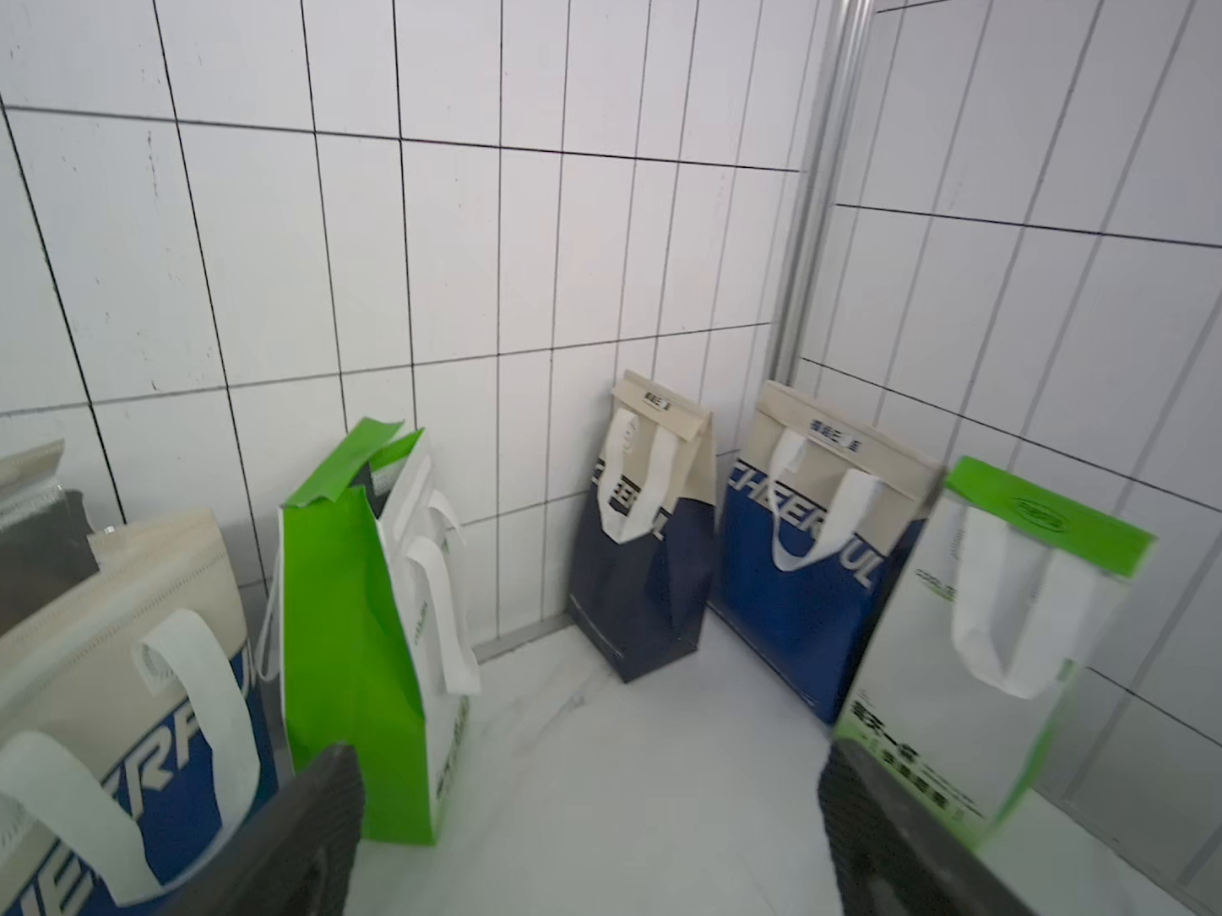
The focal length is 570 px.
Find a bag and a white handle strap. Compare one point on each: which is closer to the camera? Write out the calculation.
Bag: at (828, 495), depth ≈ 52.7 cm
White handle strap: at (462, 674), depth ≈ 37.9 cm
Compare the depths: 37.9 < 52.7
Answer: white handle strap
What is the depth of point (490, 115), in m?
0.43
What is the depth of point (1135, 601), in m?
0.47
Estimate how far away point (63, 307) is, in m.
0.34
